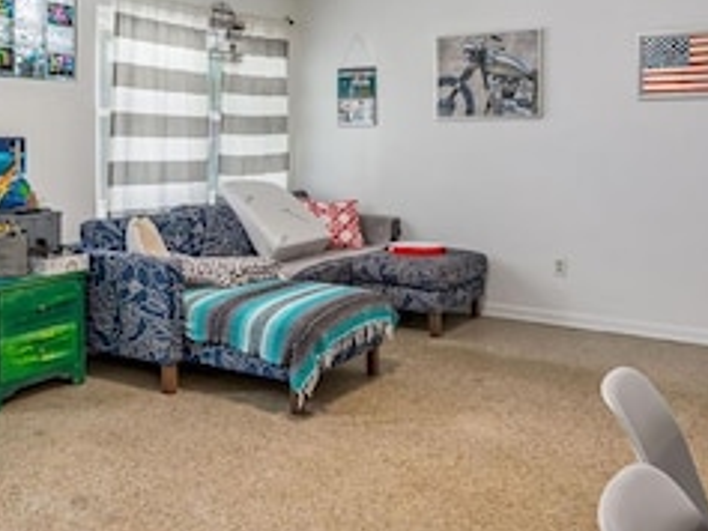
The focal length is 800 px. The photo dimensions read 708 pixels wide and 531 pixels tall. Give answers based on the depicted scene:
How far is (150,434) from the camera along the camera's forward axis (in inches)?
136

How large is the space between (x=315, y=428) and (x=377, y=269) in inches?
71.1

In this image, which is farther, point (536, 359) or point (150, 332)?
point (536, 359)

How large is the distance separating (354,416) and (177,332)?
933mm

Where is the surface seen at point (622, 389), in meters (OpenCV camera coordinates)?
(0.50, 0.22, 1.57)

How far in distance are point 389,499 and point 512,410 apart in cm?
110

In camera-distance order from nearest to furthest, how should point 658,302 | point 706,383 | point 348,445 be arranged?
point 348,445, point 706,383, point 658,302

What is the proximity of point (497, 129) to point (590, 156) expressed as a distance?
661 millimetres

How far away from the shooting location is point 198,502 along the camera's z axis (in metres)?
2.87

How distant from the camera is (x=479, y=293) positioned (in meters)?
5.58

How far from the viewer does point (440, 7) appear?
18.4 ft

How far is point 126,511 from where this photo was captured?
2.79 m

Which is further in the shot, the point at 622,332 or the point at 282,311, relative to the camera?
the point at 622,332

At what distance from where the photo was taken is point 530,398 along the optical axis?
401cm

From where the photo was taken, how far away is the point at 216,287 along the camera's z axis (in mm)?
4197

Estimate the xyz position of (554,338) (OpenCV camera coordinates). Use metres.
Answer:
(1.23, 0.41, 5.16)

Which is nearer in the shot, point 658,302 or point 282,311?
point 282,311

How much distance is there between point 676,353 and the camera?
4847 mm

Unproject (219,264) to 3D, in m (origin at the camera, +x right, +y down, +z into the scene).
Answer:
(-0.73, -0.03, 4.31)

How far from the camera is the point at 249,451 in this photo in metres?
3.29

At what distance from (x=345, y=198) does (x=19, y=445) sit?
11.4 ft

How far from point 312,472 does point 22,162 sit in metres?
2.31

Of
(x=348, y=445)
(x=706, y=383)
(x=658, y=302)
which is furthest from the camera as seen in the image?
(x=658, y=302)
